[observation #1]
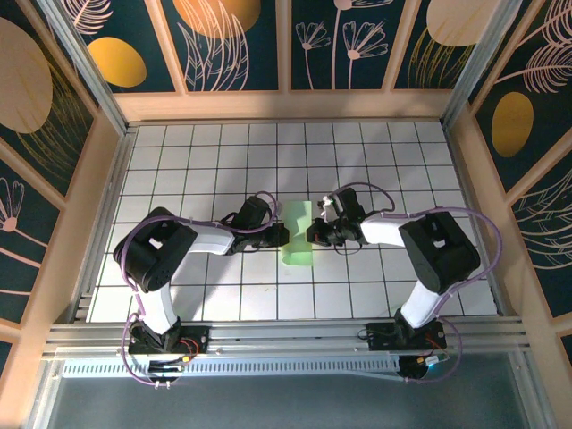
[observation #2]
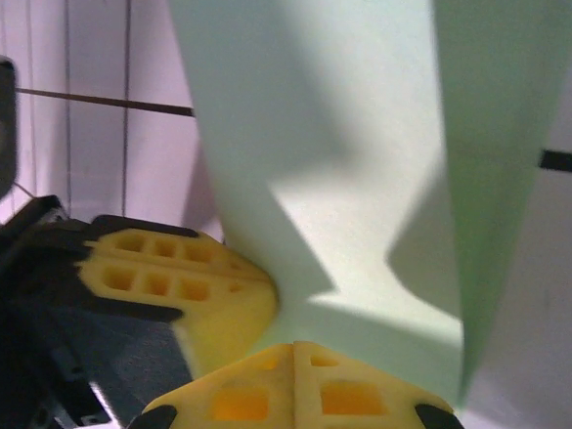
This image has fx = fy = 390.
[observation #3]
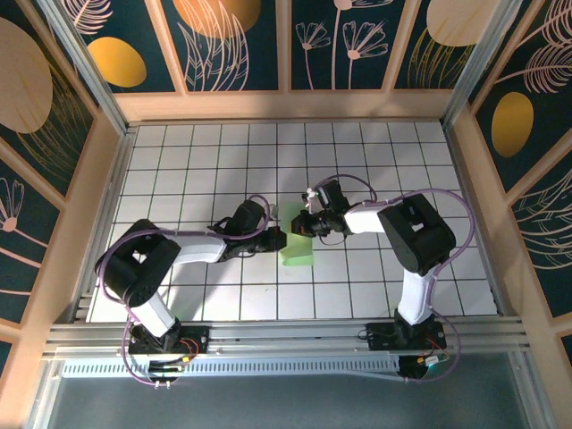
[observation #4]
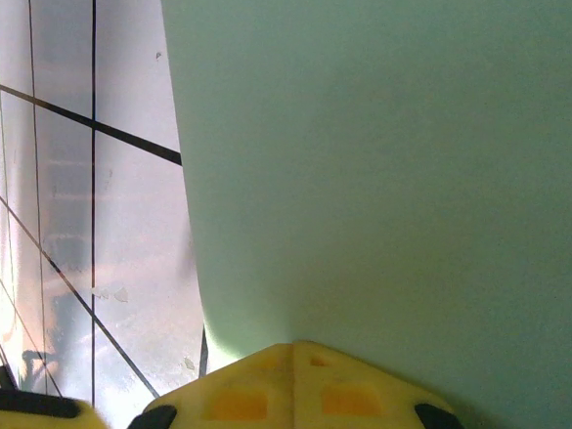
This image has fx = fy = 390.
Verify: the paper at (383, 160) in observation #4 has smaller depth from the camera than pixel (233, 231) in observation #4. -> Yes.
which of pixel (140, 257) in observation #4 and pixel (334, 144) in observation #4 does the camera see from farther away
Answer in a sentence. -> It's pixel (140, 257) in observation #4.
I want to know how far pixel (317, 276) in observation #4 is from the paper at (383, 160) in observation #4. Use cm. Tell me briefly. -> About 3.1 cm.
